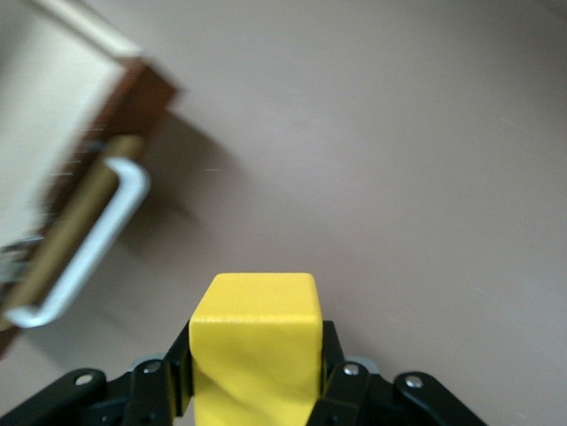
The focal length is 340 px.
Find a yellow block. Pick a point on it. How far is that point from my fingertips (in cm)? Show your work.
Where the fingertips would meet: pixel (263, 339), depth ≈ 16.4 cm
Yellow block: pixel (257, 323), depth ≈ 12.3 cm
Ahead = object depth − fingertip depth = 12.3 − 16.4 = -4.1 cm
Right of the fingertips ≈ 0.1 cm
Down from the fingertips ≈ -2.1 cm
Straight-line distance = √(ahead² + right² + down²) = √((-4.1)² + 0.1² + (-2.1)²) = 4.6 cm
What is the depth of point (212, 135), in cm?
42.6
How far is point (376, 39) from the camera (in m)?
0.402
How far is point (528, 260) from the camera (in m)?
0.372
